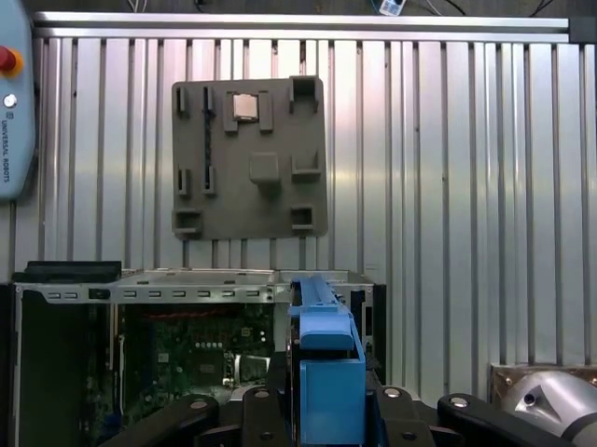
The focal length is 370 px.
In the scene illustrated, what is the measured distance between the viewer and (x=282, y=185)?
19.77 inches

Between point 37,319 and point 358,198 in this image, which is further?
point 358,198

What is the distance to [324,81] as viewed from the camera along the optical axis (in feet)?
1.702

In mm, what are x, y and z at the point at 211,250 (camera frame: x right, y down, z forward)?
(-116, 31, 507)

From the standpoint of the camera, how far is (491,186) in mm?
518

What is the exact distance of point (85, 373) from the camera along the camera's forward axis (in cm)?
47.5

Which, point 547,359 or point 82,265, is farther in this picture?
point 547,359

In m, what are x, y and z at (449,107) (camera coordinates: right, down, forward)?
(0.216, -0.170, 0.521)

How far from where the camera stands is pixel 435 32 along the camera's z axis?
0.524 metres

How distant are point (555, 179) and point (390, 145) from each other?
0.240 m

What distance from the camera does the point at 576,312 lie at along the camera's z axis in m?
0.514

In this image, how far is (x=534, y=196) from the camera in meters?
0.518

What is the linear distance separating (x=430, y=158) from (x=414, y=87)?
0.106 meters

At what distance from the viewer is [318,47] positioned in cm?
52.0

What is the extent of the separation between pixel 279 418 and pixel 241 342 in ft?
1.317

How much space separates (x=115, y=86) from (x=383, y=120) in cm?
37.9

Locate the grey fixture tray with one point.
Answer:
(249,158)
